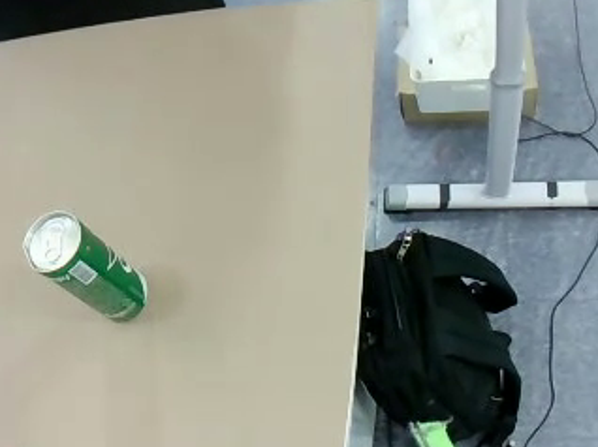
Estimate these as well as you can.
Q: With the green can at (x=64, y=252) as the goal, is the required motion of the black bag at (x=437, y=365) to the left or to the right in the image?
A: Left.
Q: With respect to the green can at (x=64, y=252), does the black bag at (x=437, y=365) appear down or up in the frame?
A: Down.
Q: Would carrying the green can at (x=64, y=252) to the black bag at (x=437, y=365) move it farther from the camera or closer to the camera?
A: Farther.
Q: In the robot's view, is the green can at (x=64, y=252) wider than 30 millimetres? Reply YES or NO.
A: YES.
